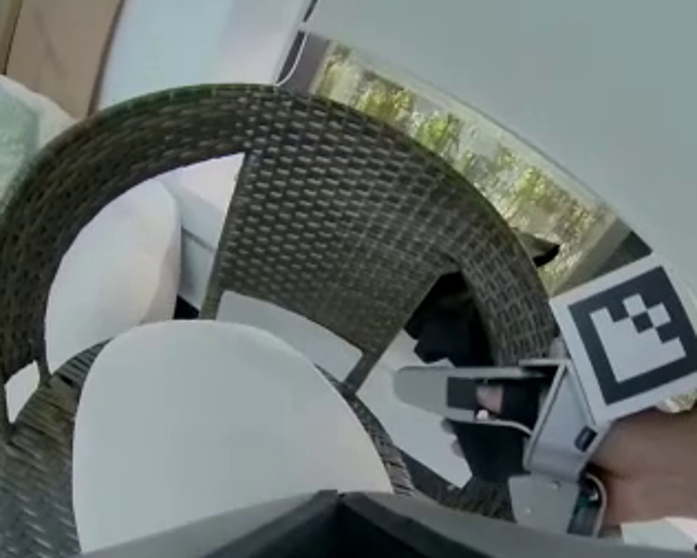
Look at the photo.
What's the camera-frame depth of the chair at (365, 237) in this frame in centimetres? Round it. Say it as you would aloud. forty-three centimetres
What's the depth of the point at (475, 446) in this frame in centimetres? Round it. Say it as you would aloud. twenty-one centimetres
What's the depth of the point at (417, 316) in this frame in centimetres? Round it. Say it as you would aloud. fifty-three centimetres
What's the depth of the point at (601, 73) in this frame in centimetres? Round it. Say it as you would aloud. fifty-four centimetres
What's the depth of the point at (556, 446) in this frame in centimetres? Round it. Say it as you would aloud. thirteen centimetres
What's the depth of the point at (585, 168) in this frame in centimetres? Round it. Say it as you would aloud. sixty-one centimetres
